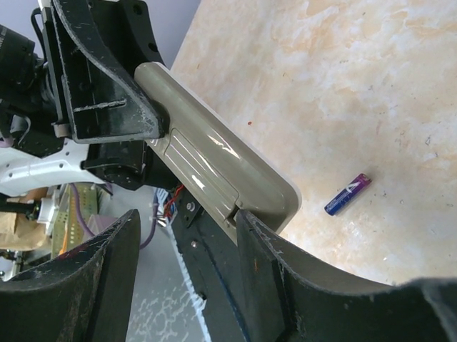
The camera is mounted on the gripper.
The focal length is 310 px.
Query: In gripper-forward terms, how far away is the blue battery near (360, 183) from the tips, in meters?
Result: 0.070 meters
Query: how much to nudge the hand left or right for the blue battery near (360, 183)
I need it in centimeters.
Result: right 13.3 centimeters
